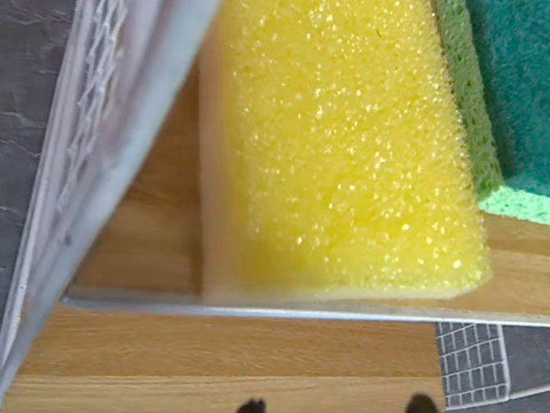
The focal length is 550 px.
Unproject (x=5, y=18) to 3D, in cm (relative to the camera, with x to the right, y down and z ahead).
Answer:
(-18.6, -12.5, 39.7)

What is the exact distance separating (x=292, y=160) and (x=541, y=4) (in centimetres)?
13.2

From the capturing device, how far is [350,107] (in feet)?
0.450

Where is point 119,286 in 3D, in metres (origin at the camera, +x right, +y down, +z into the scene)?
(-0.032, 0.015, 0.127)

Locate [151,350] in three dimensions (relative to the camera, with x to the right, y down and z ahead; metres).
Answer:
(-0.070, 0.075, 0.355)

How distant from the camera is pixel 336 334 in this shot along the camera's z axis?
40.8cm

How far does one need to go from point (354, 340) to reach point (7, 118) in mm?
272

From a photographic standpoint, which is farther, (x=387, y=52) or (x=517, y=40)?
(x=517, y=40)

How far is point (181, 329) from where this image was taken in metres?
0.366

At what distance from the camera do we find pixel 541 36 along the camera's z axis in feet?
0.609

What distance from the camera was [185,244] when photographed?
13.5cm

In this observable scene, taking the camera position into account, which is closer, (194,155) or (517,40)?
(194,155)

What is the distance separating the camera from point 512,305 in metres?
0.169

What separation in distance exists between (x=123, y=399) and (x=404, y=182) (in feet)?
0.840

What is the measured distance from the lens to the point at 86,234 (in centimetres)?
8.5

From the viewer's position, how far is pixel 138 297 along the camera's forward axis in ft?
0.420

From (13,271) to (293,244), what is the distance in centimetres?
27.8

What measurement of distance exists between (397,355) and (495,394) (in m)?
0.072

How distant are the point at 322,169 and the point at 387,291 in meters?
0.030

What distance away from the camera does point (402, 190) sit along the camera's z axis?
13.5 cm

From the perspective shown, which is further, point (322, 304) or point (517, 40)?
point (517, 40)
